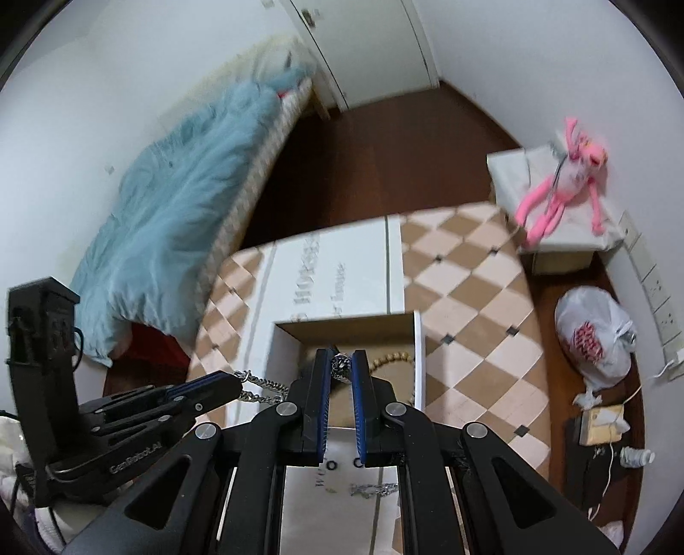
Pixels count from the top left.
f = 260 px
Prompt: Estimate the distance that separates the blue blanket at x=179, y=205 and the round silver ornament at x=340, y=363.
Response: about 65.2 cm

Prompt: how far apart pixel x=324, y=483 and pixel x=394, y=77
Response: about 249.4 cm

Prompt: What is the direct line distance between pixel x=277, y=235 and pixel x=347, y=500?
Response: about 121.4 cm

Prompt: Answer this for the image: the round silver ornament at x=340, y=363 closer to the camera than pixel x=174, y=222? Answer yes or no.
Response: yes

